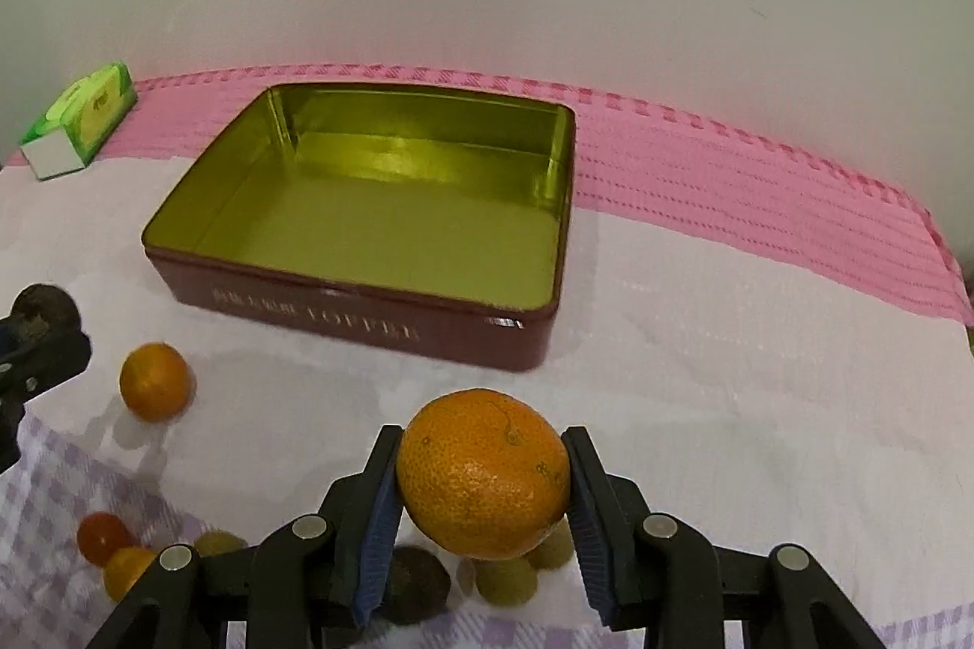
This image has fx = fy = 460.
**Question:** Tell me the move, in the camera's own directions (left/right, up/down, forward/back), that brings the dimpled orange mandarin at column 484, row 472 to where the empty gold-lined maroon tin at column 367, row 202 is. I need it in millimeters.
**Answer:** Left: 77 millimetres, then up: 108 millimetres, then forward: 199 millimetres

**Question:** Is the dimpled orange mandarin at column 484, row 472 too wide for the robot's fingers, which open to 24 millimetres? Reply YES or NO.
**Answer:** YES

